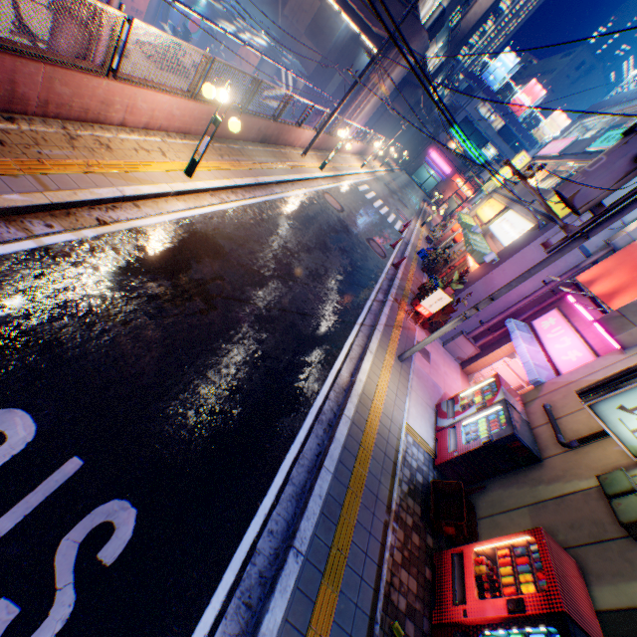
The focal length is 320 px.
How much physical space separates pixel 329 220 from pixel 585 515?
12339 mm

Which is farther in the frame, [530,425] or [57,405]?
[530,425]

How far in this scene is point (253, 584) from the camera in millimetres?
3988

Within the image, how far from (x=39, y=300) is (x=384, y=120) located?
136 feet

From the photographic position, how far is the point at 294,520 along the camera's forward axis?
190 inches

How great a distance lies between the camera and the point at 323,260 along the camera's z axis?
11219 millimetres

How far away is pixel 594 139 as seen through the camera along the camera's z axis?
14.7 meters

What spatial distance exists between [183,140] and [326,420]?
869 centimetres

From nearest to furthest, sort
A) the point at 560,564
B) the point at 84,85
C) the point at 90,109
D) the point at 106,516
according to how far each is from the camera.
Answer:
the point at 106,516 < the point at 560,564 < the point at 84,85 < the point at 90,109

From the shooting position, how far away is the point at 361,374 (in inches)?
318

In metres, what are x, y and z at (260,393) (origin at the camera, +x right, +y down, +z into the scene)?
(-1.07, 1.38, 5.86)

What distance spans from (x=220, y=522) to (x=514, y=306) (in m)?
12.0

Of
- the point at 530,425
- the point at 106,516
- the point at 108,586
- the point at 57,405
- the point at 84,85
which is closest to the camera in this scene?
the point at 108,586

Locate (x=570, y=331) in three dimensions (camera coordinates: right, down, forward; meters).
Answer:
(7.72, 0.41, 9.75)

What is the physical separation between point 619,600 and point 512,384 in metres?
9.15

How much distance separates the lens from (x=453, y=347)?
521 inches

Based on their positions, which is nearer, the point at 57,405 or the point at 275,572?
the point at 57,405

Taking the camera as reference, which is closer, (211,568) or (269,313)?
(211,568)

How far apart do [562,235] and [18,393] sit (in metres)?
14.0

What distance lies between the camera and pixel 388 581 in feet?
16.6

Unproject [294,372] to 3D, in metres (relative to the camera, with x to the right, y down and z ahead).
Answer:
(-0.52, 1.16, 6.79)

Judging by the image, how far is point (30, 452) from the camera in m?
3.38

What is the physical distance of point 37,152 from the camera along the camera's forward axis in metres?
5.50
